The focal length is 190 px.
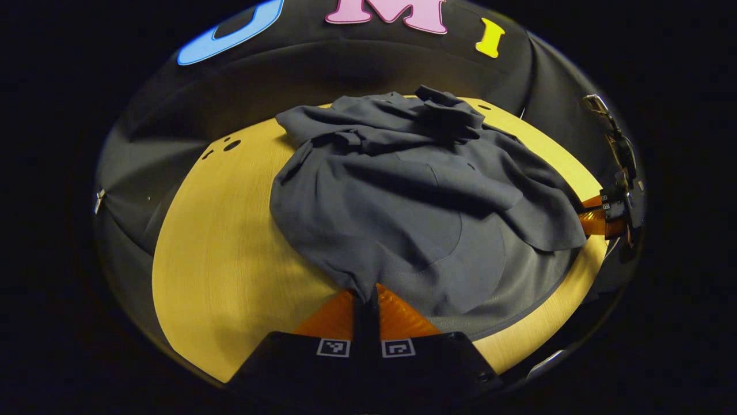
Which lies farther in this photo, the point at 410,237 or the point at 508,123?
the point at 508,123

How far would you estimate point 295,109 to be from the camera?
11.01 inches

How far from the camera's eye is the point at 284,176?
0.724 feet

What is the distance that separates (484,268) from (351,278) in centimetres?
12.4

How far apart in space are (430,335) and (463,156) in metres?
0.28

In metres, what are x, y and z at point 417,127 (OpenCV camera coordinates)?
(0.075, -0.149, 0.248)

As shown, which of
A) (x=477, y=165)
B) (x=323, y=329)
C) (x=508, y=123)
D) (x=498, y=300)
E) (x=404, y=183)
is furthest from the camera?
(x=508, y=123)

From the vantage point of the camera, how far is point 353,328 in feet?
0.27

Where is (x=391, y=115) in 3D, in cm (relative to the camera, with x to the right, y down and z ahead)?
(3.9, -18.2, 26.4)

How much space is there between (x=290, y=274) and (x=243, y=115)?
1.764 ft

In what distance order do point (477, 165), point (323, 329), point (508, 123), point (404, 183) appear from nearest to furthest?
point (323, 329), point (404, 183), point (477, 165), point (508, 123)

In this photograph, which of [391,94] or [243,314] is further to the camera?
[391,94]

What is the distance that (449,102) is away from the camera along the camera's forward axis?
0.711 feet

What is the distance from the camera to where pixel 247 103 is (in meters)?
0.34

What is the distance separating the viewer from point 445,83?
1.509 feet

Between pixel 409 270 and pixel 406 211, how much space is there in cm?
6.8

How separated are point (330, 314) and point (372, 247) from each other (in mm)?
78

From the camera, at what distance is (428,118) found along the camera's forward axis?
0.760 ft

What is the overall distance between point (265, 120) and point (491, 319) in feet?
2.28

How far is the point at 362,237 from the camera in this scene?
6.64 inches

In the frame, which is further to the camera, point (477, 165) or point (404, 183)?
point (477, 165)

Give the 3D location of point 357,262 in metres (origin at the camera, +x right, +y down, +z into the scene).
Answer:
(-0.009, 0.047, 0.149)

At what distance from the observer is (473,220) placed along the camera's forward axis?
0.18 meters
